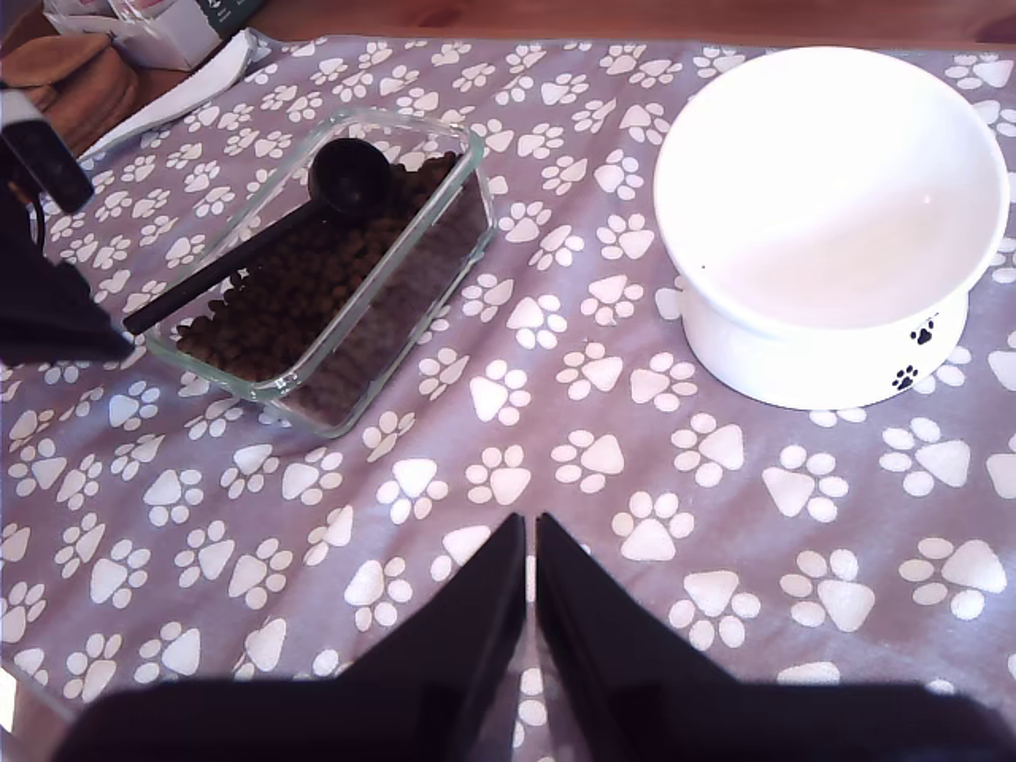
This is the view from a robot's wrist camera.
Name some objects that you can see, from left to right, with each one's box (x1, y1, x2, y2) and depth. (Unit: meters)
brown leather object: [3, 33, 110, 87], 0.677 m
brown leather object: [68, 68, 138, 156], 0.665 m
black plastic scoop: [124, 138, 391, 335], 0.404 m
rectangular glass container: [146, 110, 495, 437], 0.354 m
brown pet kibble: [178, 152, 487, 427], 0.390 m
white ceramic bowl: [654, 48, 1010, 410], 0.310 m

